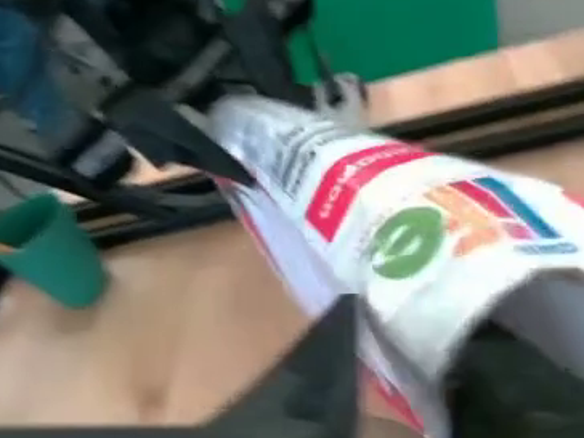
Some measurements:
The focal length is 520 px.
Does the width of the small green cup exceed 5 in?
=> no
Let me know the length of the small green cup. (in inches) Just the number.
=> 4.5
